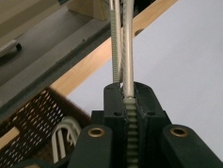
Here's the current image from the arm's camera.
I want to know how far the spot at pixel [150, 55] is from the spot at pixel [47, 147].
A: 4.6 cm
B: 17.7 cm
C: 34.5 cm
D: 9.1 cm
C
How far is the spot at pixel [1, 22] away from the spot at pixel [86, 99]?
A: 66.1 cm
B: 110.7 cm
B
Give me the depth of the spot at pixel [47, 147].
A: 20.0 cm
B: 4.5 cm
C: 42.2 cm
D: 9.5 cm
C
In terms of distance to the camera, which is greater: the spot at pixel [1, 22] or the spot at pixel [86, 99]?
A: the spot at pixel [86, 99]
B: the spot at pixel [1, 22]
B
